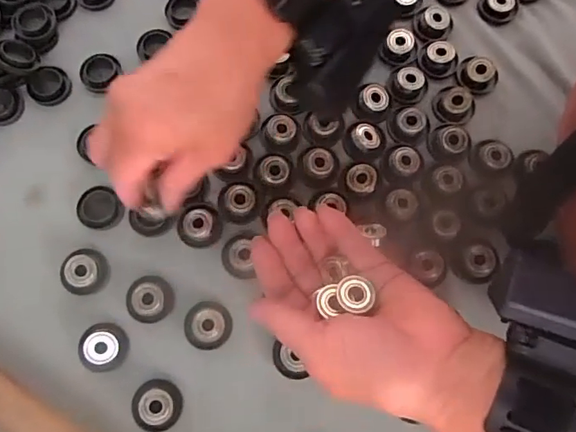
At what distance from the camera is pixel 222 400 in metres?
0.322

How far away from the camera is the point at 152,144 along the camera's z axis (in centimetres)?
25.2

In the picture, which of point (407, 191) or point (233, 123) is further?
point (407, 191)

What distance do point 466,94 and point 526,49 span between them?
85 millimetres

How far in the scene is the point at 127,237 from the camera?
0.347 metres

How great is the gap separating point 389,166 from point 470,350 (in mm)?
168

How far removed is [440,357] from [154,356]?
0.619ft

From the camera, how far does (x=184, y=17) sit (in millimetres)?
396

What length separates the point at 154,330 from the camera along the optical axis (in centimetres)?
33.1

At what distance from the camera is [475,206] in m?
0.359

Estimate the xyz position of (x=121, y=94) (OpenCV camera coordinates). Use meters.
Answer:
(-0.084, -0.062, 0.243)

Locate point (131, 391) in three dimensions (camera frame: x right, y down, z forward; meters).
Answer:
(-0.103, 0.115, 0.316)

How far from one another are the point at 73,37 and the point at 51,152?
97 millimetres

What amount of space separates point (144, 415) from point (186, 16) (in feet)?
0.997

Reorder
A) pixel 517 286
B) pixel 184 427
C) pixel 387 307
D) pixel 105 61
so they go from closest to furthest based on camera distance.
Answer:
1. pixel 517 286
2. pixel 387 307
3. pixel 184 427
4. pixel 105 61

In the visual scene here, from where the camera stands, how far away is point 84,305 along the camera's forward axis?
1.085 ft

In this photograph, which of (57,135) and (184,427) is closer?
(184,427)

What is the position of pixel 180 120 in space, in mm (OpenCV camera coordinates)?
(-56, -50, 252)

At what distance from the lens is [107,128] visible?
0.252m

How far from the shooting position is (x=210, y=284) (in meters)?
0.340

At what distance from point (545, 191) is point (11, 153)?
0.374 meters

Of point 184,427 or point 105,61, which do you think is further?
point 105,61

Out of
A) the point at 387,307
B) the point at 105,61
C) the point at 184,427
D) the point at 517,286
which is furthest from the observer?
the point at 105,61
